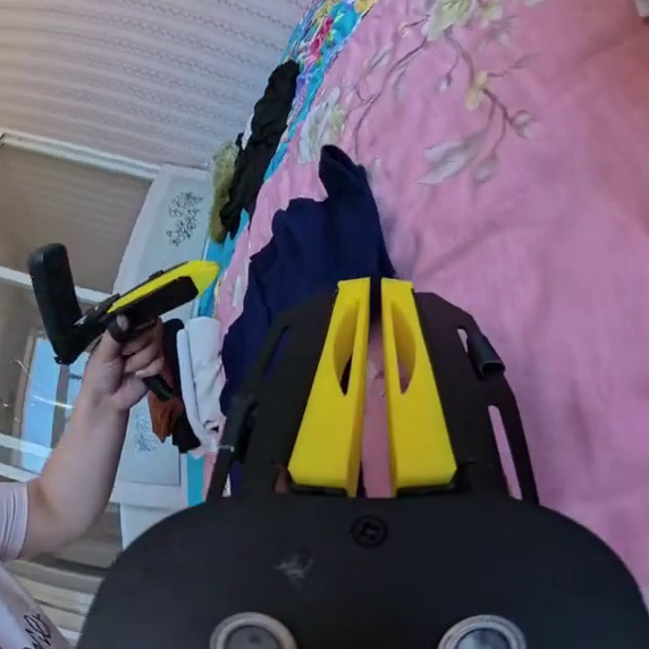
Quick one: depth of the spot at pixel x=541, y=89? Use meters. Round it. 0.10 meters.
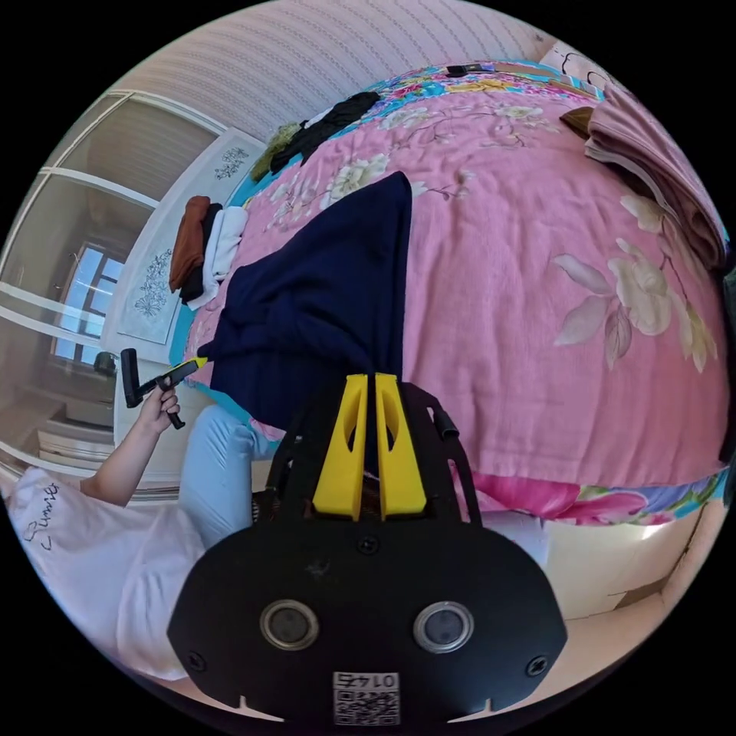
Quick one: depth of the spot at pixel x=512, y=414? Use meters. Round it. 0.13 meters.
